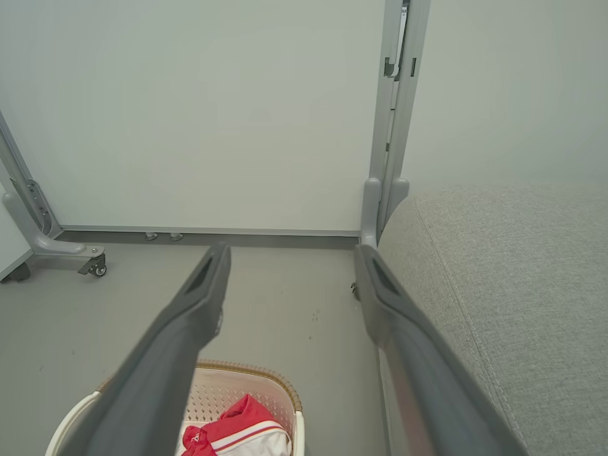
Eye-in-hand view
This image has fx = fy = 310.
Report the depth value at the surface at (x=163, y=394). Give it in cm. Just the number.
6.2

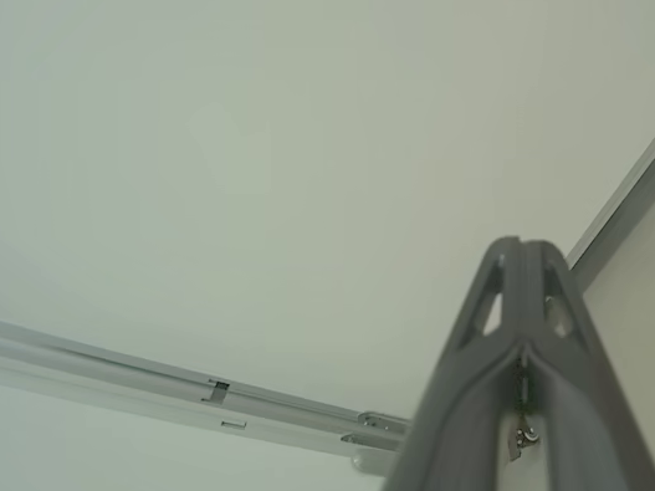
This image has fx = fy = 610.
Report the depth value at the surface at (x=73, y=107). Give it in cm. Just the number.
86.2

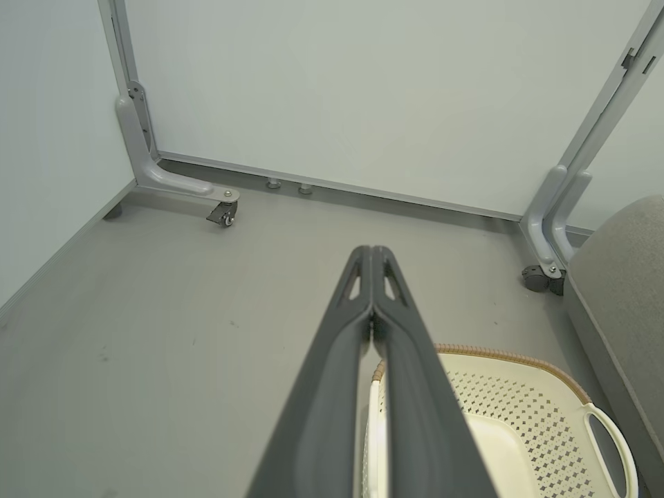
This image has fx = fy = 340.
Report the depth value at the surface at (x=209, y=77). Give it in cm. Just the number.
70.8

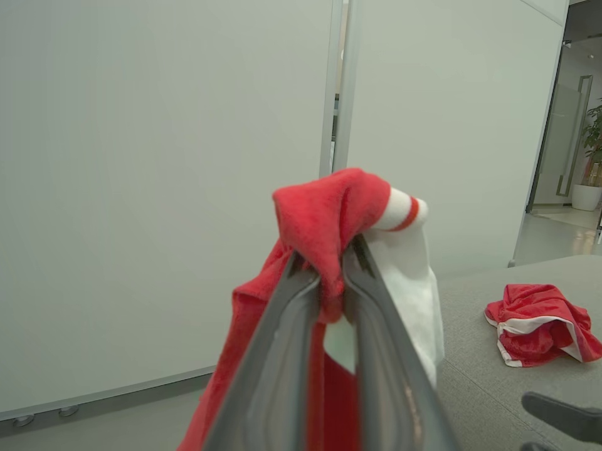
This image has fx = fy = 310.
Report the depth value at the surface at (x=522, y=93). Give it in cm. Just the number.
107.3

